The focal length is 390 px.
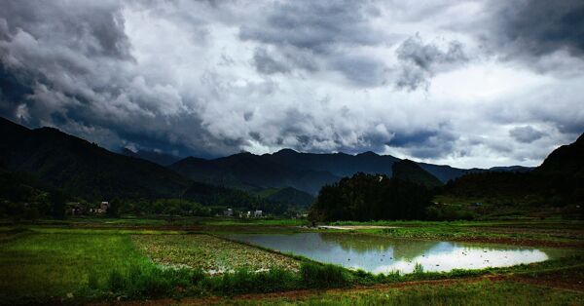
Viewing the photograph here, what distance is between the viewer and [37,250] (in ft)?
101

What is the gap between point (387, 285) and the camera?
19.8m

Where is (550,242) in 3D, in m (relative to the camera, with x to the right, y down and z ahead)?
(26.35, 9.08, 39.50)

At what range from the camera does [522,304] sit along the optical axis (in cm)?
1540

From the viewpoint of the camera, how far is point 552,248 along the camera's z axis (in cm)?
3503

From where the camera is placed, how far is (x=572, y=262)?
83.8ft

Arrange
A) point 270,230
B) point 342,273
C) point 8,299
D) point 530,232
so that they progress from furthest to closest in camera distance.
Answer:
point 270,230 → point 530,232 → point 342,273 → point 8,299

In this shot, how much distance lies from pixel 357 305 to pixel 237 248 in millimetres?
23939

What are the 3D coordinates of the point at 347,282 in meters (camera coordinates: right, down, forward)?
(2.92, 6.73, 20.22)

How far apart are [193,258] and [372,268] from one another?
12892 mm

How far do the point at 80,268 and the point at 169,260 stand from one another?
616 centimetres

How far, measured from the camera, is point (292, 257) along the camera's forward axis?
30703mm

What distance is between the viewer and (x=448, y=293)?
1703 centimetres

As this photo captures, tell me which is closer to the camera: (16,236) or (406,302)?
(406,302)

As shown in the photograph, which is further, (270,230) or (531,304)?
(270,230)

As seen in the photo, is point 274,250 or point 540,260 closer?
point 540,260

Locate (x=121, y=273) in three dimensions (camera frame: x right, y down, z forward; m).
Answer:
(-8.19, 5.76, 18.56)

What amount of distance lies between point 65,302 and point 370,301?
1215 centimetres

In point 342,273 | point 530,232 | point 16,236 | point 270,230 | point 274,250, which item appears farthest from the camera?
point 270,230

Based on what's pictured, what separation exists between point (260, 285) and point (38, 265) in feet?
47.9

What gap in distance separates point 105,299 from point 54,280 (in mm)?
5152

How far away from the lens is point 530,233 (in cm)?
4988

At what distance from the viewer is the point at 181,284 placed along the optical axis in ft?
59.3
